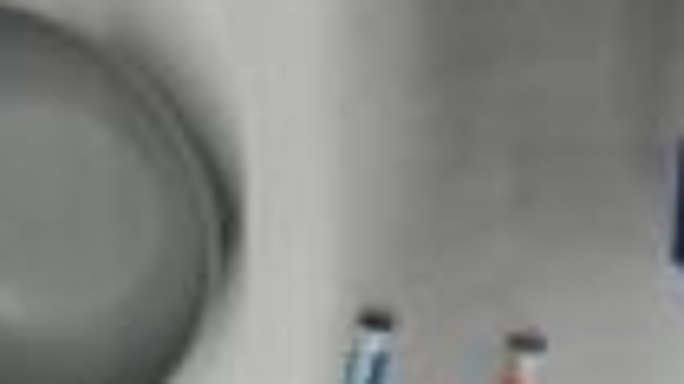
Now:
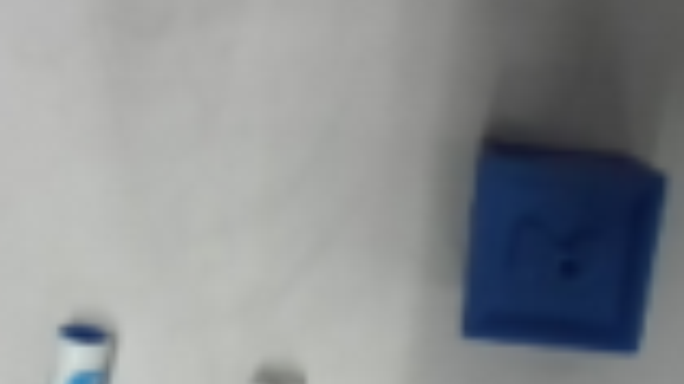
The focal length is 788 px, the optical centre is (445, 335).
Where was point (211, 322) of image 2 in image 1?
[471, 303]
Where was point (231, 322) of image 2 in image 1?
[487, 302]
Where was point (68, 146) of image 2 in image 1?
[358, 175]
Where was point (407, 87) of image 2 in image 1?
[626, 106]
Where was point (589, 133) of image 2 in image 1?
out of view
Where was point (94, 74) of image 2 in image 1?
[379, 117]
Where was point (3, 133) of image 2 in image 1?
[306, 169]
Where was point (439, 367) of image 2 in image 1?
[654, 323]
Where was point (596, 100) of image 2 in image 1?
out of view
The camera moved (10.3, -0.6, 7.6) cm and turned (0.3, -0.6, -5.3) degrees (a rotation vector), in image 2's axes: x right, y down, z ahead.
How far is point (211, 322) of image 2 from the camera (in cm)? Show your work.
In image 1: (471, 303)
Lens distortion: small
With the camera's turn undone = (471, 303) rotated by (-0.3, 0.6, 5.3) degrees = (482, 310)
Disparity in x = 482 − 211 = 271 px
Pixels from centre = 482 − 445 = 37 px
Depth = (focal length × move right − pixels from centre × move ahead) ÷ disparity = (788 × 10.3 − 37 × 7.6) ÷ 271 = (8116.4 − 281.2) ÷ 271 = 7835.2 ÷ 271 = 28.9 cm
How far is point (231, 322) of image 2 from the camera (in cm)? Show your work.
In image 1: (487, 302)
Lens distortion: small
With the camera's turn undone = (487, 302) rotated by (-0.3, 0.6, 5.3) degrees = (498, 311)
Disparity in x = 498 − 231 = 267 px
Pixels from centre = 498 − 445 = 53 px
Depth = (focal length × move right − pixels from centre × move ahead) ÷ disparity = (788 × 10.3 − 53 × 7.6) ÷ 267 = (8116.4 − 402.8) ÷ 267 = 7713.6 ÷ 267 = 28.9 cm
